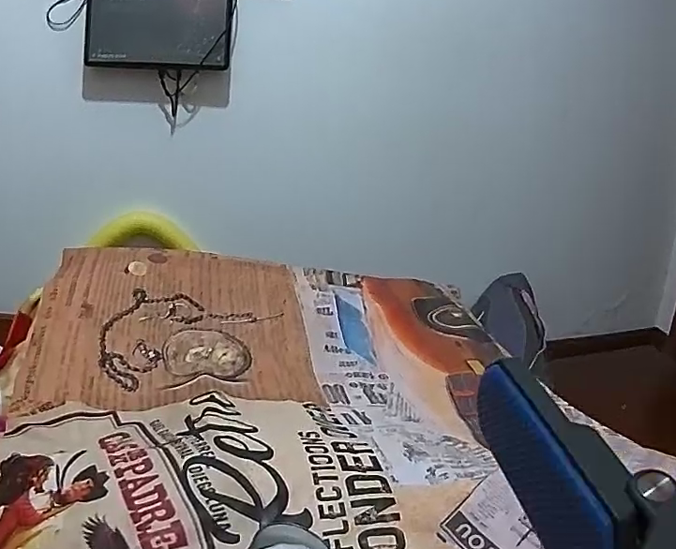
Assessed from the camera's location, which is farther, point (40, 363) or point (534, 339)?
point (534, 339)

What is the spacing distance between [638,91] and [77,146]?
1976mm

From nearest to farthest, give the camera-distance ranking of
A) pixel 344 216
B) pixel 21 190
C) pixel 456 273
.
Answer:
pixel 21 190, pixel 344 216, pixel 456 273

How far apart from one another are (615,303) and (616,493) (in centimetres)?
238.2

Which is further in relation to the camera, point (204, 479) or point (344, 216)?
point (344, 216)

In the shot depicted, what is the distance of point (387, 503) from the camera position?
49.5cm

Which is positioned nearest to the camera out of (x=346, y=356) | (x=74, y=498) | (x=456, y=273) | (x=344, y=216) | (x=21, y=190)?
(x=74, y=498)

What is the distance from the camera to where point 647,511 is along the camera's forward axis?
0.075m

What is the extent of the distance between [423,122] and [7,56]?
1260 mm

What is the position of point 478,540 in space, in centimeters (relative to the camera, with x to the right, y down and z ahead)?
(13.5, 24.3, 47.7)

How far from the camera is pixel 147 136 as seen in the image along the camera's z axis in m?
1.530

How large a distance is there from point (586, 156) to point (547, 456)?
2071 millimetres

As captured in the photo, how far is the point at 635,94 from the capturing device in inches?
75.07

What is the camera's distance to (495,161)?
1.829 metres

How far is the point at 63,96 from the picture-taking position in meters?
1.428

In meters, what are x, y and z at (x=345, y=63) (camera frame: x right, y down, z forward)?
(0.033, -0.612, 1.603)

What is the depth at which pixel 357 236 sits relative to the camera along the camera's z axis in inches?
70.47

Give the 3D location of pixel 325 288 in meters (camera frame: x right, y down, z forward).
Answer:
(-0.022, 0.024, 1.040)

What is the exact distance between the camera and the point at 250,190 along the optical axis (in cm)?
165.8

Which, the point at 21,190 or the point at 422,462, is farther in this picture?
the point at 21,190

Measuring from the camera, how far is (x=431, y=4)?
160.9 cm

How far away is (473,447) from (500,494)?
12.4 centimetres

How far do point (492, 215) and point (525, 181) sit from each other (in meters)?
0.167
